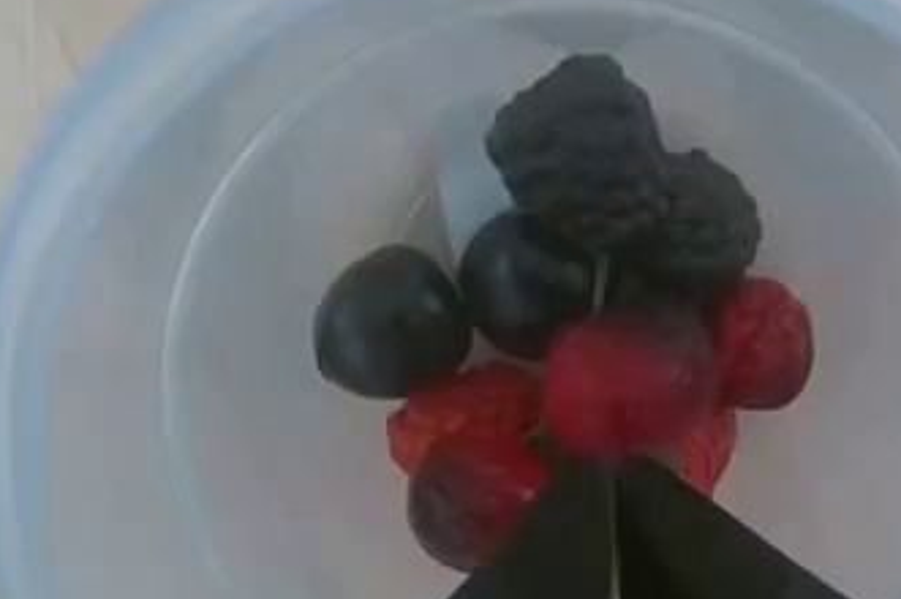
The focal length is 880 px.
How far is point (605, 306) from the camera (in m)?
0.131
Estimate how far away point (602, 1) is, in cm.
14.4
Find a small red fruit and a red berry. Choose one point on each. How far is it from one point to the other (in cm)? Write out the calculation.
Small red fruit: pixel (480, 404), depth ≈ 13.4 cm
Red berry: pixel (766, 355), depth ≈ 13.5 cm
Gap across the image ≈ 4.4 cm
Depth gap = 13.5 − 13.4 = 0.1 cm
Total distance = √(gap across the image² + depth gap²) = √(4.4² + 0.1²) = 4.4 cm
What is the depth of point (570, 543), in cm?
7.9
